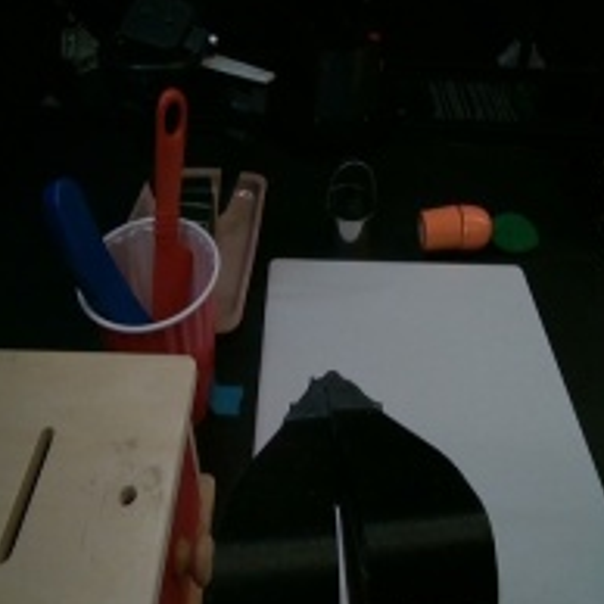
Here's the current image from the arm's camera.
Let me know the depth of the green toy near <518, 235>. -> 52 cm or so.
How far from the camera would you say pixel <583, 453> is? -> The depth is 36 cm.
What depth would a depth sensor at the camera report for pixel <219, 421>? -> Around 39 cm.
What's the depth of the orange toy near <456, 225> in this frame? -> It's about 50 cm away.
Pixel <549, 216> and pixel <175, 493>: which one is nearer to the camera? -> Pixel <175, 493> is closer to the camera.
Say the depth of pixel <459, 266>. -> That's 50 cm.
